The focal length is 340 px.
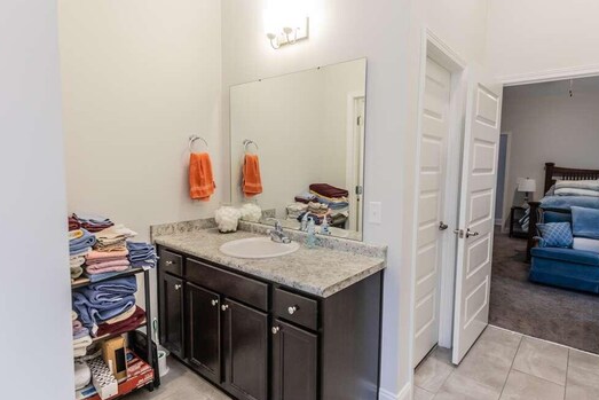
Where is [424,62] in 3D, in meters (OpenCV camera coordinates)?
(0.69, -0.76, 1.80)

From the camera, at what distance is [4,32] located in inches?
30.8

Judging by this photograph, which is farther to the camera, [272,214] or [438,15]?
[272,214]

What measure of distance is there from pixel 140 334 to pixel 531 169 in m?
7.11

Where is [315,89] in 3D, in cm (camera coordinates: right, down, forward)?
(11, -71, 215)

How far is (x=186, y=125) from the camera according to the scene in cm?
253

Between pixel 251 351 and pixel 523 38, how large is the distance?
307 centimetres

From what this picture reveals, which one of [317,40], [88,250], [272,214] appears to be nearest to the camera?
[88,250]

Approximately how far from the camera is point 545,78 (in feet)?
8.31

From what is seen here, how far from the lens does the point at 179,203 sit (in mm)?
2556

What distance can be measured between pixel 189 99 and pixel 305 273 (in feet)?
5.43

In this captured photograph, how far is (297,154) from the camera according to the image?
2.37 m

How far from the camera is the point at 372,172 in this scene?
6.11 feet

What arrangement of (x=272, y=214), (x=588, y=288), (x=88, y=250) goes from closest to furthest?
(x=88, y=250) → (x=272, y=214) → (x=588, y=288)

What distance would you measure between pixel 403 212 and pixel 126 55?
6.51ft

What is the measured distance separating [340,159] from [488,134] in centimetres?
125

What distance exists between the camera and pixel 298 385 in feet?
5.33

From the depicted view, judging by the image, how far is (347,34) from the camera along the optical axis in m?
1.94

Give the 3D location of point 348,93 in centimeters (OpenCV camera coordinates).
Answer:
(29, -63, 195)

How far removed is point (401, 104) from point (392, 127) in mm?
125

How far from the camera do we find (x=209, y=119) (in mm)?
2669

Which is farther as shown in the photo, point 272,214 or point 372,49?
point 272,214
